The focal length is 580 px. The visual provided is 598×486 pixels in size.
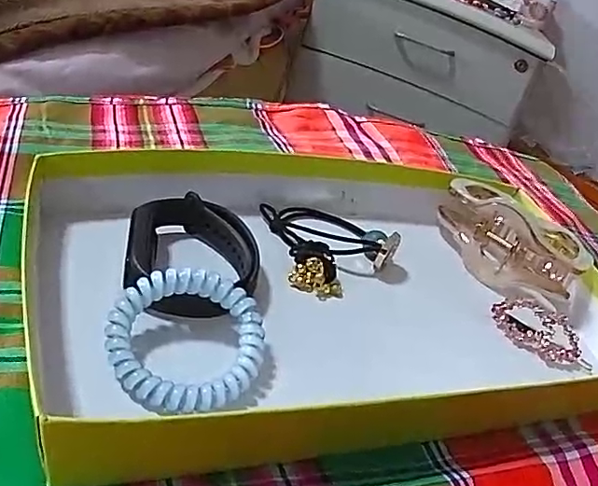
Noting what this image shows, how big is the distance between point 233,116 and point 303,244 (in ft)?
0.520

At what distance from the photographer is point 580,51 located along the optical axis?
3.993ft

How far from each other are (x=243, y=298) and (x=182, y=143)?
0.160m

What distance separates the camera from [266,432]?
0.506ft

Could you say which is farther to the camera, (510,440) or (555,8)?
(555,8)

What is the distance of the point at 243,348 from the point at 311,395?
3.0 cm

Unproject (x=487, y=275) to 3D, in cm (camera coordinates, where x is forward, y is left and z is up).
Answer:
(29.5, -10.0, -1.3)

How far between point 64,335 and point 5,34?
42.2cm

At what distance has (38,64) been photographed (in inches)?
19.45

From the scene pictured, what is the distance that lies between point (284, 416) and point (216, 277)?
0.065 m

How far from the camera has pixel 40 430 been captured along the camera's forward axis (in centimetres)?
12.8

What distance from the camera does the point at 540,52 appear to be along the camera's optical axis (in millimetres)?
852

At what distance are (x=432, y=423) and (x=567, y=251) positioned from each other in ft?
0.538

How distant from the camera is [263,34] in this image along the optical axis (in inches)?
36.81

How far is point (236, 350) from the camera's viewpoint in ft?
0.676

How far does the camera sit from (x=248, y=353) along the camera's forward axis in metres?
0.190

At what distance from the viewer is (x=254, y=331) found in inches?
7.68

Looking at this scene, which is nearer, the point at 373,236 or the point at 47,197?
the point at 47,197

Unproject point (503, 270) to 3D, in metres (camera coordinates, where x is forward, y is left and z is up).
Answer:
(0.291, -0.107, -0.010)

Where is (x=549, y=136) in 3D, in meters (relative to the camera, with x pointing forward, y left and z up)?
(1.189, -0.549, 0.267)

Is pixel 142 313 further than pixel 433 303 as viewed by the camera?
No

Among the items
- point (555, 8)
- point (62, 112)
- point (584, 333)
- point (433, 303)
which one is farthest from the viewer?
point (555, 8)

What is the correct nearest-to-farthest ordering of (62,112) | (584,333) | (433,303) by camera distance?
(433,303) < (584,333) < (62,112)
